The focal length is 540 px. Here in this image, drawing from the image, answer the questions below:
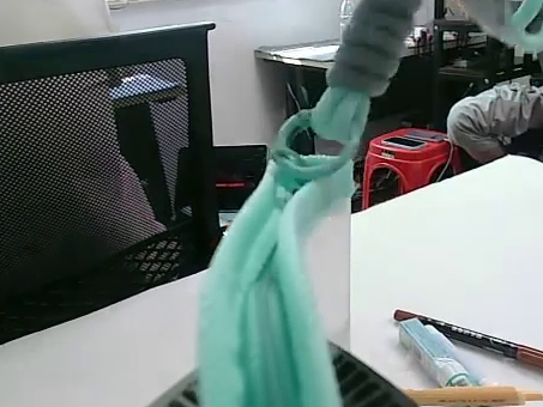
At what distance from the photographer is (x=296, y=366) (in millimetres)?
100

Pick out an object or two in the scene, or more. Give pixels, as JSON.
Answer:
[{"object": "brown marker", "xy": [492, 345]}]

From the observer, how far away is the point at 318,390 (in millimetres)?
97

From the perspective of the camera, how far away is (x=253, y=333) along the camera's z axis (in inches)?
4.12

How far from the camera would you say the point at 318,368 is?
0.325 ft

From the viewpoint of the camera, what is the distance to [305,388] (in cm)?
9.7

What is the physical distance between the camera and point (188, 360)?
1.341 ft
